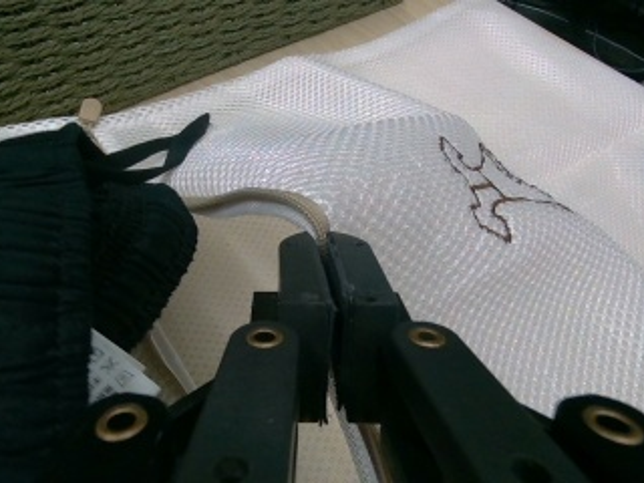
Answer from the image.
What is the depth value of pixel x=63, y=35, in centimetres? Around 22.5 centimetres.
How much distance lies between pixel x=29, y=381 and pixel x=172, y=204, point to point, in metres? They're about 0.074 metres apart.
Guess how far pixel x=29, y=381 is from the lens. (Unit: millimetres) 76 millimetres or so.
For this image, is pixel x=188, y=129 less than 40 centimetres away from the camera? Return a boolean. true
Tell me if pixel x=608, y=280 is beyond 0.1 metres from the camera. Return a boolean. true
